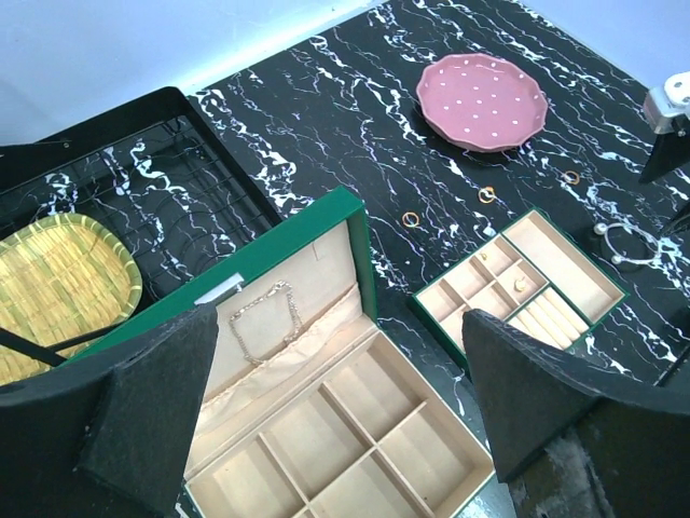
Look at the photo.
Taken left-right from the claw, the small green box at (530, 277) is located 22.7 cm right.
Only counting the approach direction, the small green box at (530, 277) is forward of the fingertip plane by 23.9 cm.
